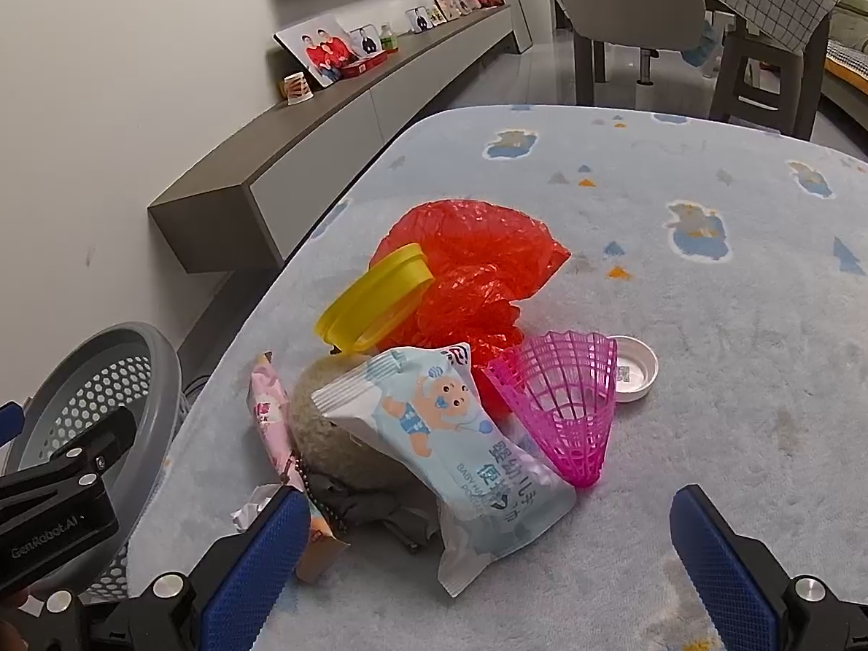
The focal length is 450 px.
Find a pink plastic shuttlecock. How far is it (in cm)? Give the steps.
Pixel: (559, 381)
Edge pixels: (529, 432), (616, 367)
Apparent size = √((616 - 529)² + (432 - 367)²) = 109 px
Physical size ≈ 4.6 cm
Depth = focal length × physical size / apparent size = 450 × 4.6 / 109 = 19.0 cm
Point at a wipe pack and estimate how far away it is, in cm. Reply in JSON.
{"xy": [413, 404], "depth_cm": 17.6}
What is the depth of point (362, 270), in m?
0.337
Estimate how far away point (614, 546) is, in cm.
19.2
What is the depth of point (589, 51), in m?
1.042
